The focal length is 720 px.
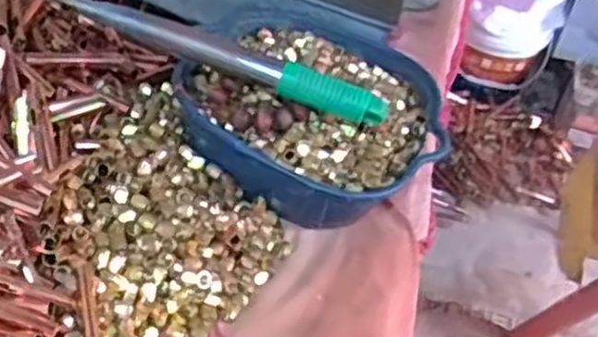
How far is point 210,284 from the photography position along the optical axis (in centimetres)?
53.6

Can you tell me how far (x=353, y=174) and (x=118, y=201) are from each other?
18.6cm

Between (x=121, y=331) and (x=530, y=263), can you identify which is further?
(x=530, y=263)

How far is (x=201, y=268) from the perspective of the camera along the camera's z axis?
1.770ft

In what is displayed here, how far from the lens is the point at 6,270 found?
18.20 inches

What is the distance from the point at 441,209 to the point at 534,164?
25.5 cm

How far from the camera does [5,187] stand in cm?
50.1

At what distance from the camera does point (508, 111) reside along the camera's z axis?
1638mm

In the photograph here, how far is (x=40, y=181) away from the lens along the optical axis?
0.514 metres

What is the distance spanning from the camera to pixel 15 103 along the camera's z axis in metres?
0.555

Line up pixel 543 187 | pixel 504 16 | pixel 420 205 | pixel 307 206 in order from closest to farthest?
1. pixel 307 206
2. pixel 420 205
3. pixel 543 187
4. pixel 504 16

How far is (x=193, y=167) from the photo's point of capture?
59.3cm

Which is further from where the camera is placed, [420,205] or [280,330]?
[420,205]

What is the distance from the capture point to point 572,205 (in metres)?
1.055

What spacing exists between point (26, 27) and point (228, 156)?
0.222 m

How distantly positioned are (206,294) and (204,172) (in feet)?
0.353

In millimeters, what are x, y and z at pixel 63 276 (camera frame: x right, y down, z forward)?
(-172, 79, 509)

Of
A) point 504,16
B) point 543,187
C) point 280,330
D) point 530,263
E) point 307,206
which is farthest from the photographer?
point 504,16

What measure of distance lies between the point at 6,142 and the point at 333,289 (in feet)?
0.927

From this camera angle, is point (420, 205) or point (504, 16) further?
point (504, 16)

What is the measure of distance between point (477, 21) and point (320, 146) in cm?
111.8

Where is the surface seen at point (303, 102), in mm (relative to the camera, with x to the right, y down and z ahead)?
(1, -50, 575)

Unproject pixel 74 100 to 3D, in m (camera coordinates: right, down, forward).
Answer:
(-0.192, -0.058, 0.609)
